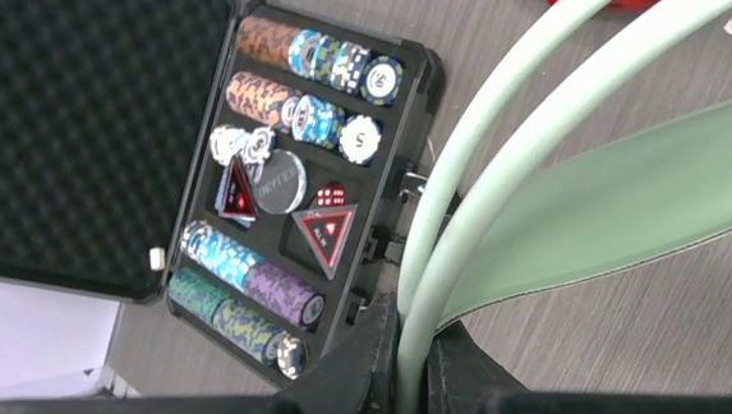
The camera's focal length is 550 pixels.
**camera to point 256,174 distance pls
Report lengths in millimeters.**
523

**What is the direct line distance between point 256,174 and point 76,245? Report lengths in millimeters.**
209

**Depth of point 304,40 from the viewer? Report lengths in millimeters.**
488

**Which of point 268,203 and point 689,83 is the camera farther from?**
point 268,203

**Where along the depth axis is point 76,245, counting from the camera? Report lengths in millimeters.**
579

